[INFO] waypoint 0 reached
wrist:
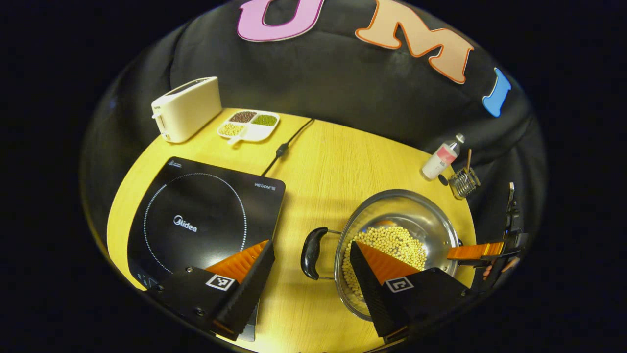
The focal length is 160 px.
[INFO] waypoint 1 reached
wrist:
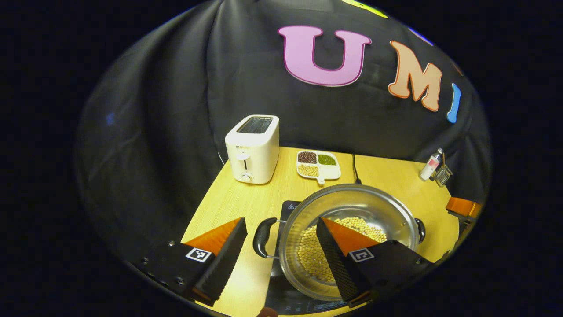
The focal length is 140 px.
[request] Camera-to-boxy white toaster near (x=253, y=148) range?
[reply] 31.5 cm.
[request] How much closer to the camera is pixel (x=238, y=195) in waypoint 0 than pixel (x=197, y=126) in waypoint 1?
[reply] 33.3 cm.
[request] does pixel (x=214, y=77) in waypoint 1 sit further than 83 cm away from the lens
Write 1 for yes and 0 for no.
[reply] 0
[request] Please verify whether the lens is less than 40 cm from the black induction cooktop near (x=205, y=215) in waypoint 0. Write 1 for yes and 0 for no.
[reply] 1
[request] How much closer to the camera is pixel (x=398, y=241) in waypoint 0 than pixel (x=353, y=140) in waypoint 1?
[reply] 25.6 cm.
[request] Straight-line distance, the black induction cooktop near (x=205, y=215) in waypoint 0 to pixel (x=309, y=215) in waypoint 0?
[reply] 16.8 cm.
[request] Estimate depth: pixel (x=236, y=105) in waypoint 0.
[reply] 41.7 cm.
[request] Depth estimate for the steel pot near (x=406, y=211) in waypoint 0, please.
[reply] 24.4 cm.
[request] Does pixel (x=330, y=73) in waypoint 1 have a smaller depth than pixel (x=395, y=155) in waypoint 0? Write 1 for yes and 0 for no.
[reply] 1
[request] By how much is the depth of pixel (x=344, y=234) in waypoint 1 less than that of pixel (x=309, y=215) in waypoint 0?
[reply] 17.0 cm.
